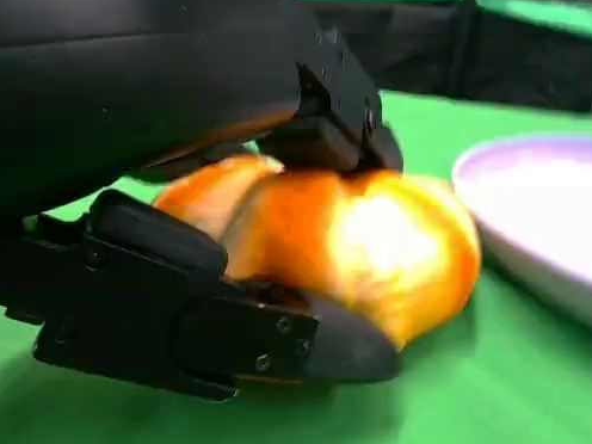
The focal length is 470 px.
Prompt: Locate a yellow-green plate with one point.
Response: I can't find the yellow-green plate in this picture.

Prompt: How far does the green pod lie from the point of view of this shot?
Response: I don't see the green pod anywhere in the frame.

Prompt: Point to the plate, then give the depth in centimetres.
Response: (590, 224), 22.4 cm

